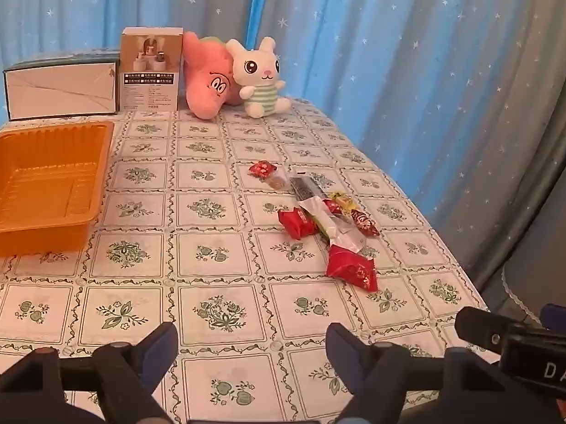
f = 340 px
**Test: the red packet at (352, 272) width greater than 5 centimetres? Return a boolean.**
False

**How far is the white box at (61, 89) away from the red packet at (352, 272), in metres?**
~0.689 metres

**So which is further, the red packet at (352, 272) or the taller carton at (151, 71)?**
The taller carton

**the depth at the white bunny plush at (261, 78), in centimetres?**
~69.4 centimetres

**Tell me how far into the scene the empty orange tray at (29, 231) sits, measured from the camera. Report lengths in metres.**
~0.312 metres

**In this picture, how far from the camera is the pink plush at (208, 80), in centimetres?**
~69.9 centimetres

